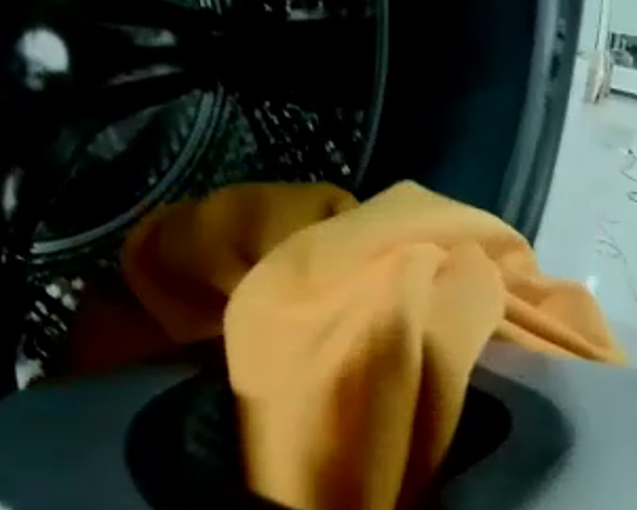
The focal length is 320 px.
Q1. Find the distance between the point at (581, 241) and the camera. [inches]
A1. 43.1 in.

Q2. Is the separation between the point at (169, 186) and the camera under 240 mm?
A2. No.

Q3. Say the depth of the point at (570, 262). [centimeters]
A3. 101.9 cm.

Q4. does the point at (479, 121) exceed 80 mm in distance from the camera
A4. Yes.

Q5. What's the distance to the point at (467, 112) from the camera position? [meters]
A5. 0.133 m.

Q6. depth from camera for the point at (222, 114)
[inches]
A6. 18.1 in.

